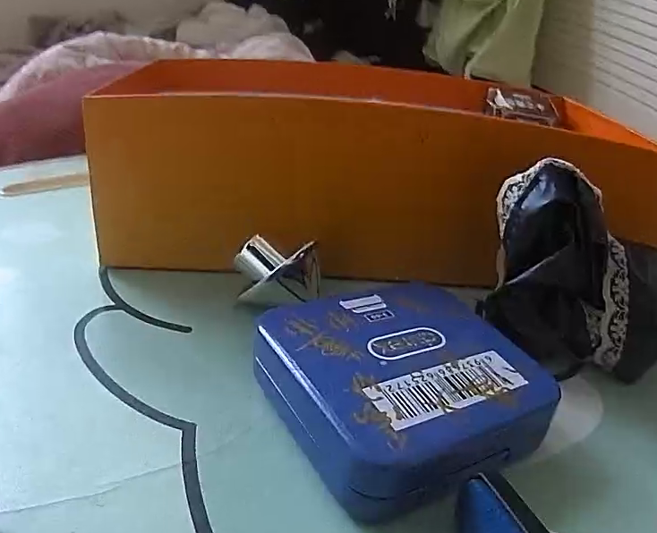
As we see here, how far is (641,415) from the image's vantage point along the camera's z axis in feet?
0.50

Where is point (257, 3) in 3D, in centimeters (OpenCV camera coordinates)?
(-14.6, -64.3, 122.8)

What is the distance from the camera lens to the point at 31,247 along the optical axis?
215mm

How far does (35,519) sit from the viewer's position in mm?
100

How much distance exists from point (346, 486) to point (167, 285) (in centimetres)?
11.2

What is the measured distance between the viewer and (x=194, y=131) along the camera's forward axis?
6.99 inches

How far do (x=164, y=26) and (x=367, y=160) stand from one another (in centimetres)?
118.2

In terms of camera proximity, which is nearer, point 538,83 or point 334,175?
point 334,175

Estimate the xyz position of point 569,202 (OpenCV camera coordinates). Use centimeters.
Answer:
(7.3, -2.0, 15.5)

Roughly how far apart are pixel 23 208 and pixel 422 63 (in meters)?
1.15

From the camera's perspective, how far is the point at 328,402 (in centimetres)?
11.7

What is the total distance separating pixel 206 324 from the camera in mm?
174

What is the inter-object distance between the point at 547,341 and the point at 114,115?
0.522ft

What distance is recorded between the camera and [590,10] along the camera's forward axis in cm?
92.3

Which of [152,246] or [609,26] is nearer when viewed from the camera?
[152,246]

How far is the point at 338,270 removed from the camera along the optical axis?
20.5 cm

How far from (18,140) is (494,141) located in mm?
307

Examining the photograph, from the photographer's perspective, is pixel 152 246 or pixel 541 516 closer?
pixel 541 516

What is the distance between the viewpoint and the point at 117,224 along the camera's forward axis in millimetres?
193

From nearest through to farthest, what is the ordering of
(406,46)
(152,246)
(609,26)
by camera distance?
(152,246) < (609,26) < (406,46)

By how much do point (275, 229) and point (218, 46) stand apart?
79.2 centimetres

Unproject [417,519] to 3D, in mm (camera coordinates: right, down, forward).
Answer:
(22, 56, 115)

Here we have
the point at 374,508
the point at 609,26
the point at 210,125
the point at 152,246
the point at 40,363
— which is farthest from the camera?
the point at 609,26
